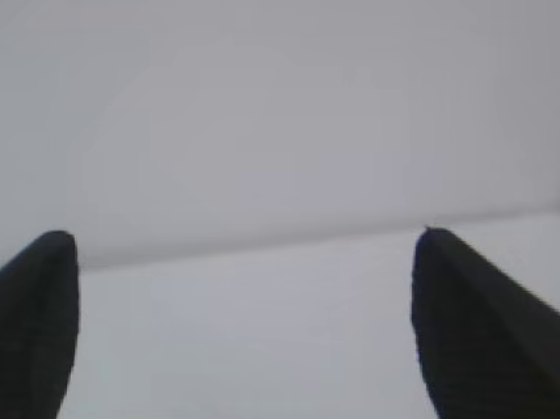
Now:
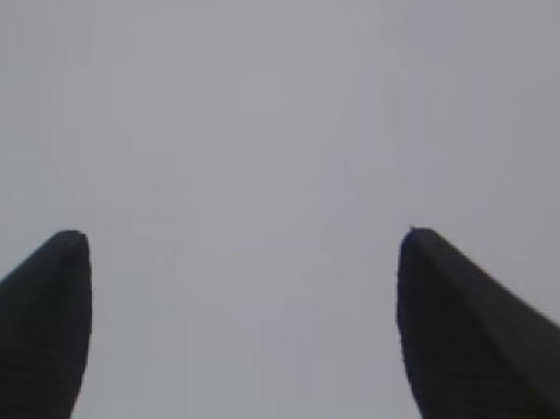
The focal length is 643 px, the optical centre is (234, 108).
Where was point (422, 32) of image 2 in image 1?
out of view
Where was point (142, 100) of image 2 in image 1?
out of view
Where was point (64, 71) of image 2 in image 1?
out of view
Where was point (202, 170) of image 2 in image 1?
out of view
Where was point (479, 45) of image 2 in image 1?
out of view
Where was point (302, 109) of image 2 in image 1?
out of view
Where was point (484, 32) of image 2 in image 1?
out of view
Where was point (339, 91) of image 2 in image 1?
out of view
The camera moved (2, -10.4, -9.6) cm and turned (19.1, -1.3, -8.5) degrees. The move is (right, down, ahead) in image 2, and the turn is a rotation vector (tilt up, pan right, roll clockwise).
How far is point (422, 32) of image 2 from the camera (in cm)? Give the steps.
In image 1: out of view, so can't triangulate
Depth by eye ≈ 50.7 cm
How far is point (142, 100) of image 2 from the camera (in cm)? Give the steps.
In image 1: out of view, so can't triangulate
Depth by eye ≈ 51.0 cm
